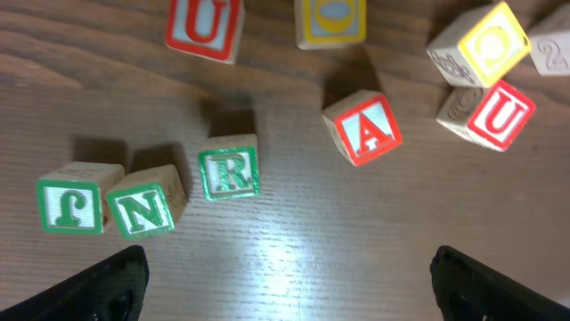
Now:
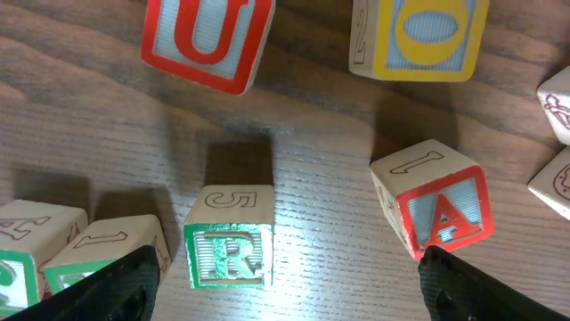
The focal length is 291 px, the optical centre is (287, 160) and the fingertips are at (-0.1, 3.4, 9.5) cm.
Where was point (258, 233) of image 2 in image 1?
[247, 154]
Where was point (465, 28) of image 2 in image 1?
[355, 9]
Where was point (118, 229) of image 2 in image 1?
[149, 173]
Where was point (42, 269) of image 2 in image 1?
[103, 196]
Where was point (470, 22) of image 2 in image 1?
[357, 5]
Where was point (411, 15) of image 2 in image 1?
[323, 4]
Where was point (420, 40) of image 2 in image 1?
[331, 18]
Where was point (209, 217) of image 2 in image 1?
[214, 146]
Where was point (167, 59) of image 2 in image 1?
[181, 42]
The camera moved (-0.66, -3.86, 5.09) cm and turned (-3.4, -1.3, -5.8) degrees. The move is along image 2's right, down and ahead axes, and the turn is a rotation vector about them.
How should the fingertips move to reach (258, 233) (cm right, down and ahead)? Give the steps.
In image 1: (247, 154)
Lens distortion: small
Without the rotation = (247, 154) rotated by (3.4, 1.3, 5.8) degrees = (255, 133)
Disparity in y = 133 - 233 = -100 px
Pixels from centre = 133 - 160 = -27 px
Depth = (focal length * move down - pixels from centre * move ahead) / disparity = (291 * (-3.86) - (-27) * 5.09) / (-100) = (-1123.26 - (-137.43)) / (-100) = -985.83 / (-100) = 9.9 cm
Right of the camera = (x - centre x) * depth / focal length = (258 - 287) * 9.9 / 291 = -1.0 cm
Down from the camera = (y - centre y) * depth / focal length = (233 - 160) * 9.9 / 291 = 2.5 cm
From the fingertips = (right, down, depth) - fingertips = (-1.0, 2.5, 9.9) - (-0.1, 3.4, 9.5) = (-0.9, -0.9, 0.4) cm
Between the fingers? maybe
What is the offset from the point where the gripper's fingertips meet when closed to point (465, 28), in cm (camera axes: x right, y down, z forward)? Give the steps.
In image 1: (355, 9)
Lens distortion: small
Without the rotation = (355, 9) rotated by (3.4, 1.3, 5.8) degrees = (381, -6)
Disparity in x = 381 - 465 = -84 px
Pixels from centre = 381 - 287 = 94 px
Depth = (focal length * move right - pixels from centre * move ahead) / disparity = (291 * (-0.66) - 94 * 5.09) / (-84) = (-192.06 - 478.46) / (-84) = -670.52 / (-84) = 8.0 cm
Right of the camera = (x - centre x) * depth / focal length = (465 - 287) * 8.0 / 291 = 4.9 cm
Down from the camera = (y - centre y) * depth / focal length = (28 - 160) * 8.0 / 291 = -3.6 cm
From the fingertips = (right, down, depth) - fingertips = (4.9, -3.6, 8.0) - (-0.1, 3.4, 9.5) = (5.0, -7.0, -1.5) cm
Between the fingers? no
